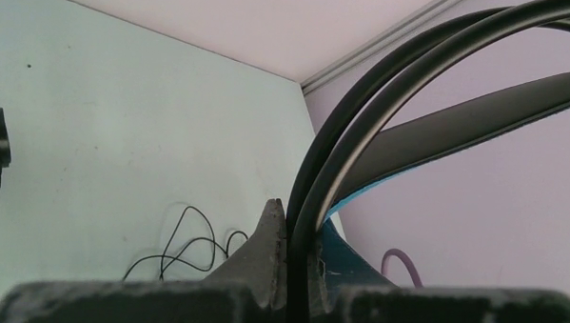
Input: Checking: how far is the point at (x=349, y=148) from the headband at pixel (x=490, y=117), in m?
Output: ~0.048 meters
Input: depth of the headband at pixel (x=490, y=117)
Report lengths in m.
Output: ~0.116 meters
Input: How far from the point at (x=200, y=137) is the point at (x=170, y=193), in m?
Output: ~0.139 meters
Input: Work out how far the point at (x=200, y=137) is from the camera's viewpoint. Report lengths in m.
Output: ~0.753 meters
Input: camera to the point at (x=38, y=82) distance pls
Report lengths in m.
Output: ~0.562 meters
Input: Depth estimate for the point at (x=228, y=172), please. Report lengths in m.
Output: ~0.770 meters
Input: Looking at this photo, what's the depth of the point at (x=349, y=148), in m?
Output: ~0.100 meters
